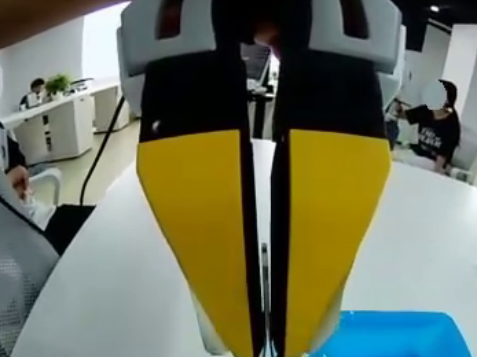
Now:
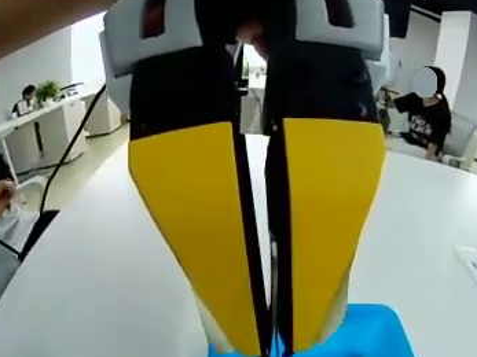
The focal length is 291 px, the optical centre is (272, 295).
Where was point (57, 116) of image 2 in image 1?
[66, 110]
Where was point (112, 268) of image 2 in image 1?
[169, 269]
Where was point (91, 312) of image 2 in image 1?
[155, 313]
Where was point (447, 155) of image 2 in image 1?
[455, 168]
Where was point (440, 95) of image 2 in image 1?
[451, 108]
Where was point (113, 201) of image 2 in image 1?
hidden
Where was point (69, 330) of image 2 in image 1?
[131, 331]
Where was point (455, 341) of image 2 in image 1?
out of view
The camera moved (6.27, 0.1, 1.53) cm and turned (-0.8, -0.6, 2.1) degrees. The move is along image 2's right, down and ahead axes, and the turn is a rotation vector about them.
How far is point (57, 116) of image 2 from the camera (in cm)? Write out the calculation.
Match in image 1: (66, 110)
Lens distortion: too large to triangulate
Depth ≈ 195.7 cm
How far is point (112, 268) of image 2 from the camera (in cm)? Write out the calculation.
Match in image 1: (169, 269)
Lens distortion: too large to triangulate
Depth ≈ 26.5 cm
